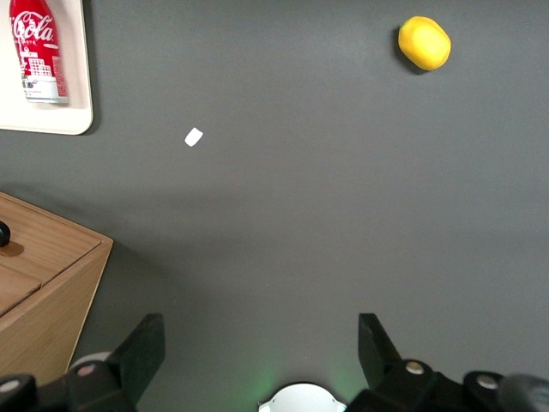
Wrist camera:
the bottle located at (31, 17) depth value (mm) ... 443
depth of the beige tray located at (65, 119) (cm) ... 52.2
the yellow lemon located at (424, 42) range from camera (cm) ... 44.9
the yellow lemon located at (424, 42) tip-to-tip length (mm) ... 79
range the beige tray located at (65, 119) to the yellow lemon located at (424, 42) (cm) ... 55.0
